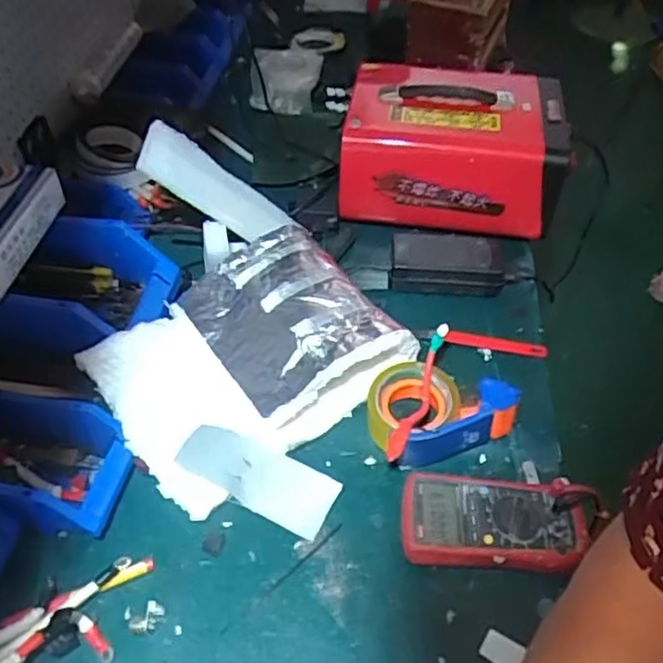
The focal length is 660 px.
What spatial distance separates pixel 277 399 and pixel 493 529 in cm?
24.9

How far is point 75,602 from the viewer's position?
60.9 cm

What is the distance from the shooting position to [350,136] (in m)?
0.879

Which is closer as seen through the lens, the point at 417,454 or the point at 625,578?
the point at 625,578

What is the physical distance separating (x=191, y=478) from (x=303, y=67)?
2.902 feet

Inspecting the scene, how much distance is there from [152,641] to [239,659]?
0.081m

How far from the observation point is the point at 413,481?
2.181 ft

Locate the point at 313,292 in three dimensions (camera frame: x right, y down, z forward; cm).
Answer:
(-2.1, -4.5, 76.4)

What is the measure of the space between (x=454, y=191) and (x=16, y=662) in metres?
0.734

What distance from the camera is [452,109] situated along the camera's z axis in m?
0.914

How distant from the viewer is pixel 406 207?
949 mm

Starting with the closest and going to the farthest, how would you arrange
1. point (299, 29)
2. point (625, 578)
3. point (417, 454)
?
point (625, 578)
point (417, 454)
point (299, 29)

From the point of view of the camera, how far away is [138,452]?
2.227 feet

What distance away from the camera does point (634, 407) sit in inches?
94.45

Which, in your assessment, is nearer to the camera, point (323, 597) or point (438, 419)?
point (323, 597)

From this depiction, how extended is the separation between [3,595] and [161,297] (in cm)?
37.4

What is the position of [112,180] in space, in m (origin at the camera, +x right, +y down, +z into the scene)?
(-0.296, -0.204, 0.891)

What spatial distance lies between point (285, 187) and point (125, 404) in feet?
1.554

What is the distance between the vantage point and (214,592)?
632 millimetres

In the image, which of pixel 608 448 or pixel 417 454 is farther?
pixel 608 448

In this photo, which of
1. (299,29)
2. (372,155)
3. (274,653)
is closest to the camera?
(274,653)

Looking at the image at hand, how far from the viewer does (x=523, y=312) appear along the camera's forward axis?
919 mm

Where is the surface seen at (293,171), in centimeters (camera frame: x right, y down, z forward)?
(-6.0, -25.3, 104.4)
